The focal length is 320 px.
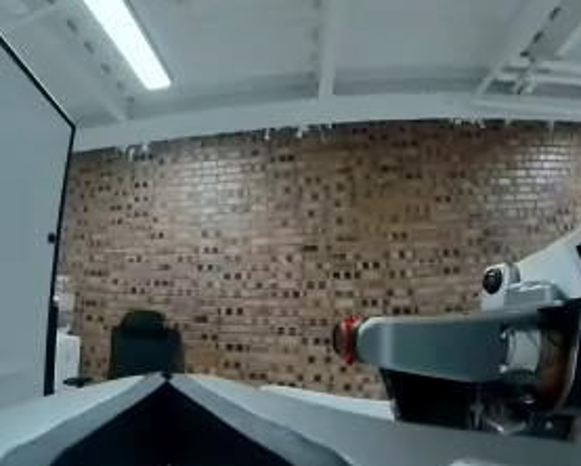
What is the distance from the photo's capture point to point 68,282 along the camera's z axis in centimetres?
193.3

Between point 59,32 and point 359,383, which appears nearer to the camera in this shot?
point 59,32

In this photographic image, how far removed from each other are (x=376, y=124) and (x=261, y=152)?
35.91 inches

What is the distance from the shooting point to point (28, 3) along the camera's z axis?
3.617 feet

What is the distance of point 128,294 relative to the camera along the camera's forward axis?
211.2 centimetres

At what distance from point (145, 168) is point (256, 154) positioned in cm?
90.2

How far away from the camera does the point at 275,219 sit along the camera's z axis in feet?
7.530

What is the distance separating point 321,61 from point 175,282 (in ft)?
6.167

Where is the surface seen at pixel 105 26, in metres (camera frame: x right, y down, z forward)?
(-0.828, -1.047, 1.199)

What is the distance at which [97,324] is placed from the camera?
2.048 m

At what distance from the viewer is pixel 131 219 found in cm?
223.4

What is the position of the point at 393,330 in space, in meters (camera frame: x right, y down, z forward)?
(0.054, 0.049, 0.168)

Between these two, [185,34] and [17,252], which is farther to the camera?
[185,34]

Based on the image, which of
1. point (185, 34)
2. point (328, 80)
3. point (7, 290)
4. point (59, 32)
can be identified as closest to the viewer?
point (7, 290)

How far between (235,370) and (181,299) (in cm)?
62.7

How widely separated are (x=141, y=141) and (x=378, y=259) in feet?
6.702

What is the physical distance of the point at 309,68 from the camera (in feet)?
8.054

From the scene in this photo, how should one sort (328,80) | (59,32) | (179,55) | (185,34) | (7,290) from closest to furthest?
(7,290)
(59,32)
(185,34)
(179,55)
(328,80)

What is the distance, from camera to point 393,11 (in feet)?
6.403

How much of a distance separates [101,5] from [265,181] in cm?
157.3

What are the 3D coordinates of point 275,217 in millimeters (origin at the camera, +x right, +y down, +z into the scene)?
(-100, -111, 2297)

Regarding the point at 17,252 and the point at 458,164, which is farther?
the point at 458,164

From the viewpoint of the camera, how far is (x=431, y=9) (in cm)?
194.6
